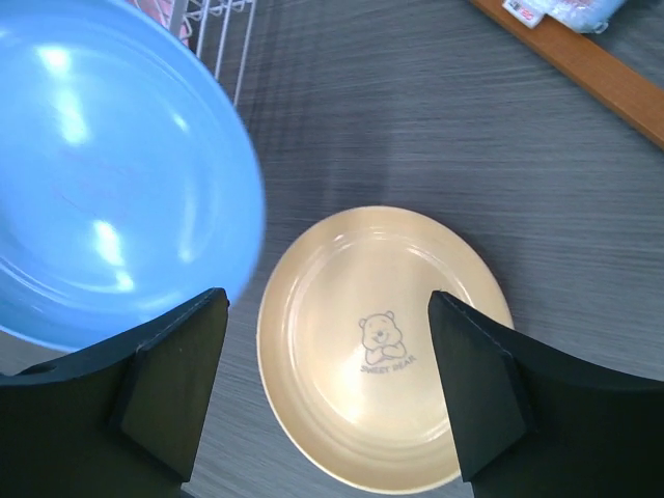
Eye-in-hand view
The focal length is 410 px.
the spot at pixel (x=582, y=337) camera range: 24.5 centimetres.
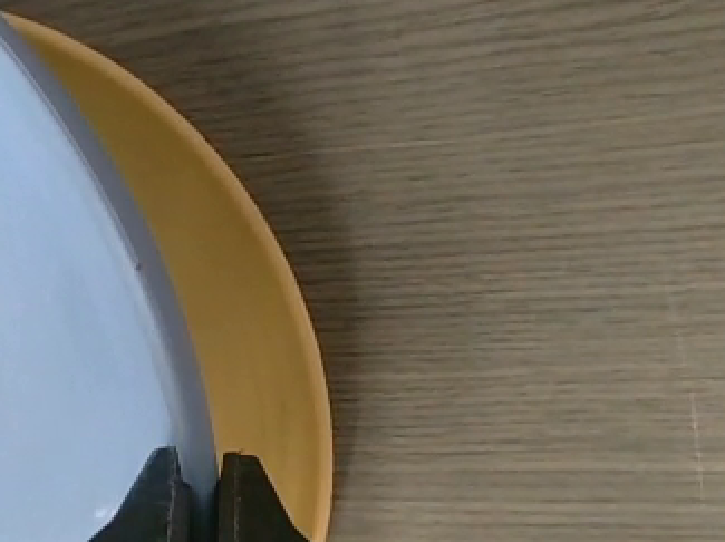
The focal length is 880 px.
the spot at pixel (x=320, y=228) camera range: 20.4 centimetres.
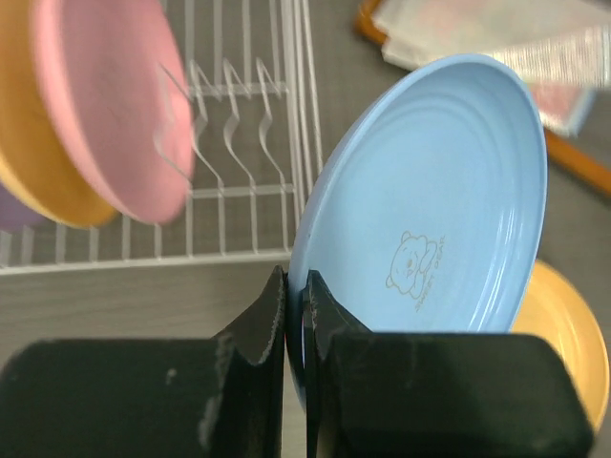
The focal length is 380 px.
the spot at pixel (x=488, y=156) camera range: 20.2 centimetres.
